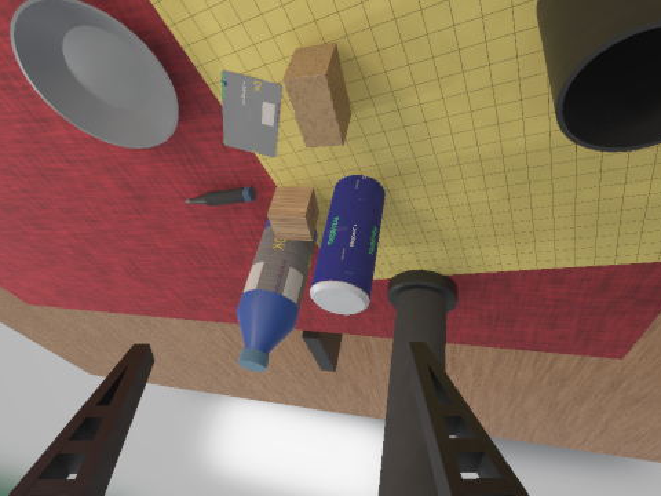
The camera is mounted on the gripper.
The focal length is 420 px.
Q1. Please report the distance between the lens and the plate at pixel [94, 72].
Options: 18.8 cm | 9.4 cm | 37.5 cm | 74.8 cm
A1. 37.5 cm

Q2. Can you tell me which is farther away, the box at pixel [318, 95] or the block at pixel [294, 212]?
Options: the block | the box
A2. the block

Q3. In terms of depth, which comes first from the camera: the can at pixel [349, 245] or the spot at pixel [139, 262]?
Options: the spot at pixel [139, 262] | the can at pixel [349, 245]
A3. the can at pixel [349, 245]

Q4. How far back from the lens is the card at pixel [251, 113]?
Options: 70.2 cm | 38.6 cm | 232.1 cm | 127.7 cm
A4. 38.6 cm

